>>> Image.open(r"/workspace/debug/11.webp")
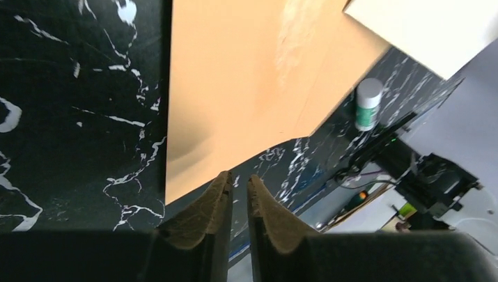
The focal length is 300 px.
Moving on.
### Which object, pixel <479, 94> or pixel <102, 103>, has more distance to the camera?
Pixel <479, 94>

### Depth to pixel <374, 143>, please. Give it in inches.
About 19.6 inches

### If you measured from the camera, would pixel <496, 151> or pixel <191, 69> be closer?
Pixel <191, 69>

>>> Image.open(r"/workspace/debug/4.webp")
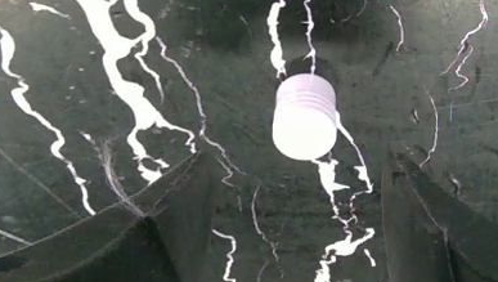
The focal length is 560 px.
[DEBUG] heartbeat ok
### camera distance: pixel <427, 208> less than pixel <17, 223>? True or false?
True

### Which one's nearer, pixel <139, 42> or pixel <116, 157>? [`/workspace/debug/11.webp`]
Pixel <139, 42>

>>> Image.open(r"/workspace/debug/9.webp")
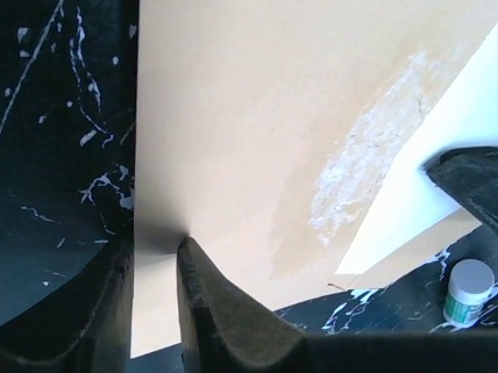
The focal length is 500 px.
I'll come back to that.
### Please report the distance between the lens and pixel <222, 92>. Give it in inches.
About 4.3 inches

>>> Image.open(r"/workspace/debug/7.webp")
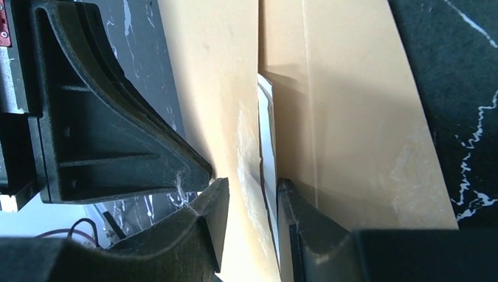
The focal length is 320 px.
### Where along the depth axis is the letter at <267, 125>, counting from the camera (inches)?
About 5.4 inches

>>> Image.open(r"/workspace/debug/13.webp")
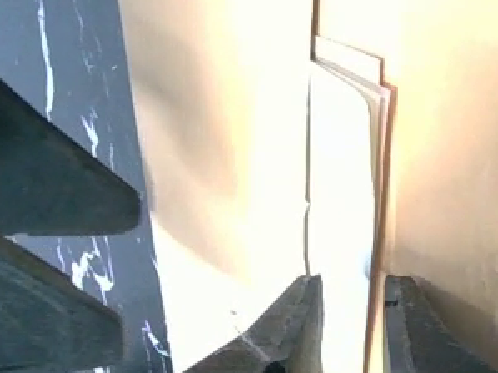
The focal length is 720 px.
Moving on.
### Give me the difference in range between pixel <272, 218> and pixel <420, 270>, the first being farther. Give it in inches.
About 1.7 inches

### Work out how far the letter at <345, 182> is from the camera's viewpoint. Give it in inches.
About 6.2 inches

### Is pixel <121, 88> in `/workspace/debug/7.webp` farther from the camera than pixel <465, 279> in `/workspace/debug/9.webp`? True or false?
False

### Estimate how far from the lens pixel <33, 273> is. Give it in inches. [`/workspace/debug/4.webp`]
About 3.0 inches

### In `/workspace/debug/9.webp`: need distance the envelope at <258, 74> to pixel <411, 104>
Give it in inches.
About 2.1 inches

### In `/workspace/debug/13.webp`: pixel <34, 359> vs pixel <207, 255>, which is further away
Pixel <207, 255>

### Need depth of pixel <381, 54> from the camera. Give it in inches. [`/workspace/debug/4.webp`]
About 6.9 inches

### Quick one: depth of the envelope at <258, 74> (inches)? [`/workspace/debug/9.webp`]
About 4.3 inches

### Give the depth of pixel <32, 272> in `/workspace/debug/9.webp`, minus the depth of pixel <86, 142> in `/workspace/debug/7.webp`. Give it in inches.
-1.3 inches

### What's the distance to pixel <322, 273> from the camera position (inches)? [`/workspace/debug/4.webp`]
About 9.6 inches

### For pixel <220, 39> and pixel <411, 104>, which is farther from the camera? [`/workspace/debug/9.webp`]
Pixel <411, 104>

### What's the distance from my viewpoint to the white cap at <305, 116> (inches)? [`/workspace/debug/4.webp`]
About 6.7 inches

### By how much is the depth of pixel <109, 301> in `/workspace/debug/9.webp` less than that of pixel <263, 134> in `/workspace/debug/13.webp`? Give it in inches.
3.5 inches

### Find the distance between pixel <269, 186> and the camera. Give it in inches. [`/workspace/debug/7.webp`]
About 6.0 inches

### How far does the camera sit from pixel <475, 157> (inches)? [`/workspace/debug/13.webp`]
About 4.9 inches

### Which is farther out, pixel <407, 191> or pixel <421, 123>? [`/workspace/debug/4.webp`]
Pixel <421, 123>

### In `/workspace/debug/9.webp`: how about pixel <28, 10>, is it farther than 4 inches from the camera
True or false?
False

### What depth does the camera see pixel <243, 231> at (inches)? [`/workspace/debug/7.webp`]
About 7.7 inches

